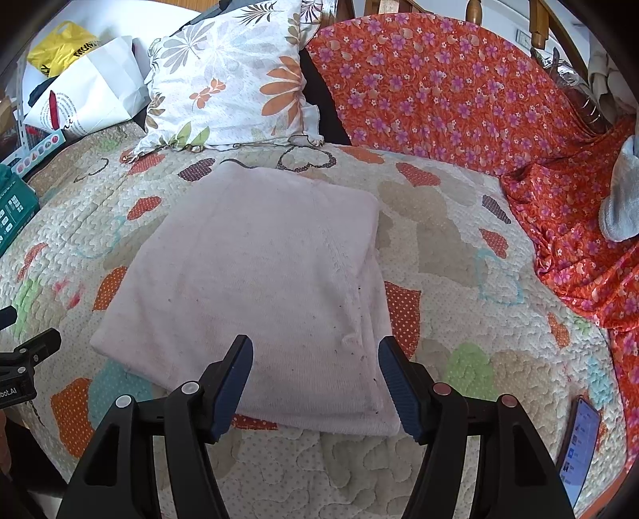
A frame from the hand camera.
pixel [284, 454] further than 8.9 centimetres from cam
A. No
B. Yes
B
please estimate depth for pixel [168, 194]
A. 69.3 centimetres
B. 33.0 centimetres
B
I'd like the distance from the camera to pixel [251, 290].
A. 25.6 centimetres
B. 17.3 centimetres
B
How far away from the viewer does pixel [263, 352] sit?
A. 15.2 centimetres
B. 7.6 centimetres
A
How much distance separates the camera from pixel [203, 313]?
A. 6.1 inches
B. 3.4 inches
A
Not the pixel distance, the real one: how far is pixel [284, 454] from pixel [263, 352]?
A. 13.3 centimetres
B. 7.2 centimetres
B
